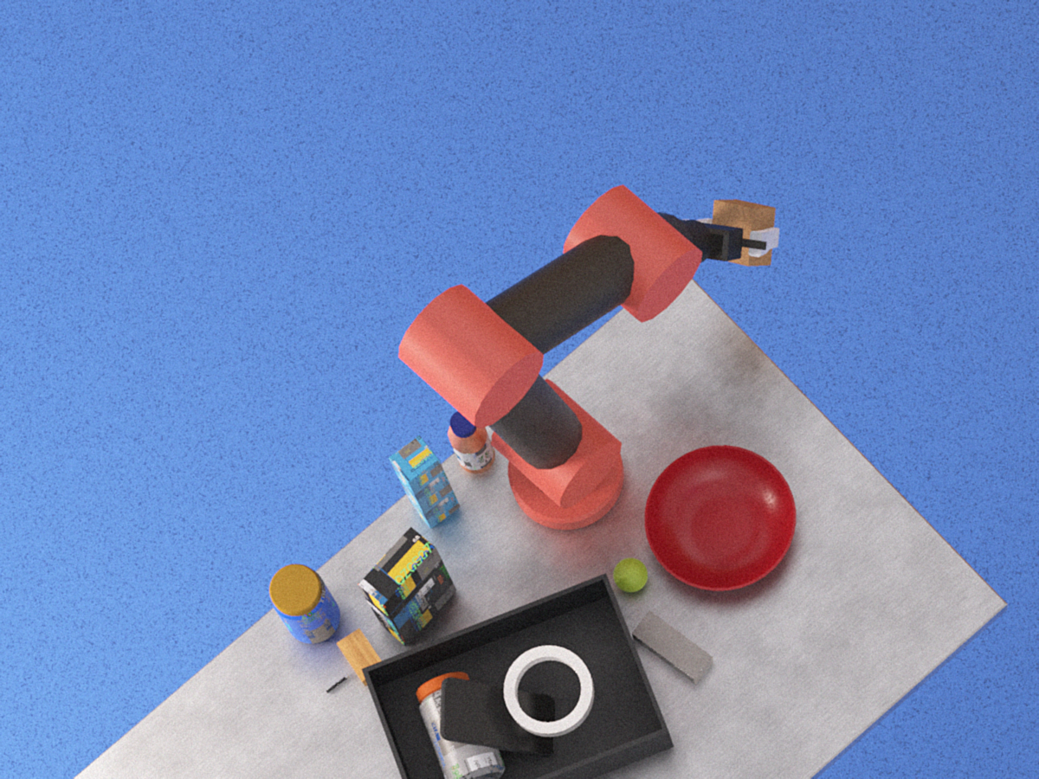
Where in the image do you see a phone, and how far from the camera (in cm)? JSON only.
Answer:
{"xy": [492, 717], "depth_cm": 417.7}

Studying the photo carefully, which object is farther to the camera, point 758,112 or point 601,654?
point 758,112

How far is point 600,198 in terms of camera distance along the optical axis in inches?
154.94

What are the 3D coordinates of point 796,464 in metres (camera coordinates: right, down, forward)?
(0.323, 0.087, 4.297)

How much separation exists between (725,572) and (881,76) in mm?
1238

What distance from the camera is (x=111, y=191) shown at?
5347mm

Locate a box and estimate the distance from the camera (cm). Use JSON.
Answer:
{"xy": [424, 481], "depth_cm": 418.2}

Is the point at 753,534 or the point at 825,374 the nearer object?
the point at 753,534

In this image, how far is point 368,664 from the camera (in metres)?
4.255

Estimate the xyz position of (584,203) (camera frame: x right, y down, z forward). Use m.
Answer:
(0.093, -0.265, 5.255)

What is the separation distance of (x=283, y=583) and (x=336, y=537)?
0.951 metres

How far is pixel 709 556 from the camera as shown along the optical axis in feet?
14.005

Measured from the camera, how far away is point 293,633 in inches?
167.96

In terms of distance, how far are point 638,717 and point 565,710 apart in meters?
0.084

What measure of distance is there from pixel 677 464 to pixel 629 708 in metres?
0.289

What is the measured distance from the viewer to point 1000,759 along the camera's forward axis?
492.8cm

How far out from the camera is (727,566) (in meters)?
4.261

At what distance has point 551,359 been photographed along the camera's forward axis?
518.5cm
